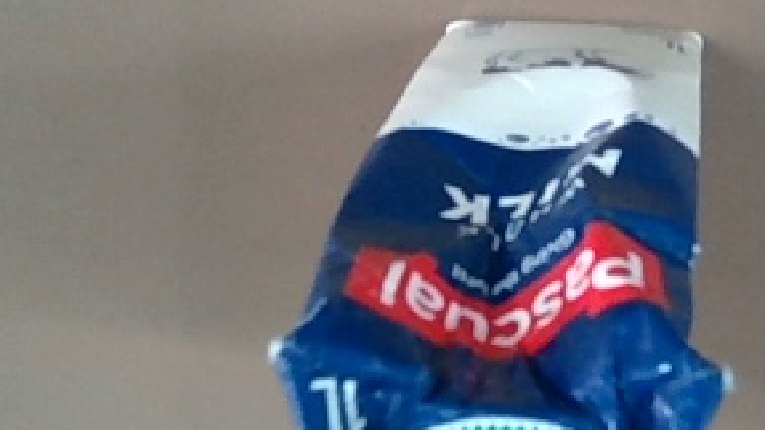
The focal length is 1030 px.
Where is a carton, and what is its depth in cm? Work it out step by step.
Pixel: (516, 396)
Endpoints: (292, 405), (717, 411)
Apparent size = sqrt((717 - 292)^2 + (411 - 405)^2) = 425 px
True size: about 5.5 cm
Distance = focal length * true size / apparent size = 1030 * 5.5 / 425 = 13.3 cm
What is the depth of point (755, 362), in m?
0.335
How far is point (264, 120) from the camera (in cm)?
32.3
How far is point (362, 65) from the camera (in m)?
0.314
